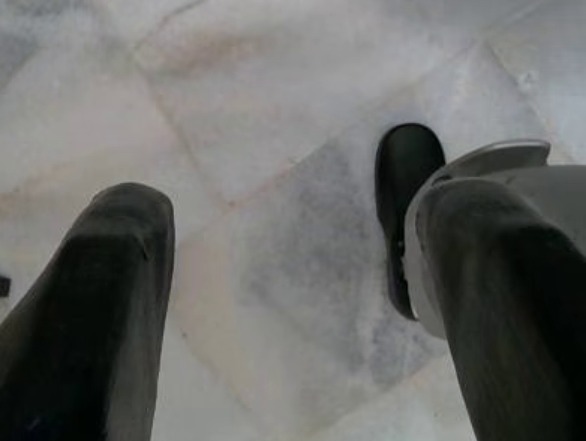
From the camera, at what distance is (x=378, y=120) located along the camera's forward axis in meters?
0.614

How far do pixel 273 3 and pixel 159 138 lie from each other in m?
0.184

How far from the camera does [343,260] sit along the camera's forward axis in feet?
2.077

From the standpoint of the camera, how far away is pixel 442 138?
2.005 feet

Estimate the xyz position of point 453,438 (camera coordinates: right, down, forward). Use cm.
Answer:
(16.1, 21.9, 64.5)

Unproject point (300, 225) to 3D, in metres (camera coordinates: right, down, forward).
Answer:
(0.007, 0.005, 0.632)

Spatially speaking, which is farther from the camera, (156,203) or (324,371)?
(324,371)

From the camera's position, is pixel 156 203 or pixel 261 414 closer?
pixel 156 203

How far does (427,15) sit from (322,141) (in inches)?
6.40

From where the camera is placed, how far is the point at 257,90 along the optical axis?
2.037 feet

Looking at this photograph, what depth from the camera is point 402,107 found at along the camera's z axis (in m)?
0.611

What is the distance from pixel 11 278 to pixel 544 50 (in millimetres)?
607

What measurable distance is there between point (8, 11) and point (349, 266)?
46.0 centimetres

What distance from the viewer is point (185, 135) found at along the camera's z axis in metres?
0.632

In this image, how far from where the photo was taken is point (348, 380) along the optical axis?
647 millimetres

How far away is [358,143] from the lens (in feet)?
2.029

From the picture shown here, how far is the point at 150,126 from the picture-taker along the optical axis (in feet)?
2.080

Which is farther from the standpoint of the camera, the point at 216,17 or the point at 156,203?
the point at 216,17

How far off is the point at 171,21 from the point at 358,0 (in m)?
0.195

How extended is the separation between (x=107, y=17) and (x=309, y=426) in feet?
1.580

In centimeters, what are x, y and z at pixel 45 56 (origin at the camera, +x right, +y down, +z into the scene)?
(-26.9, -17.8, 63.4)
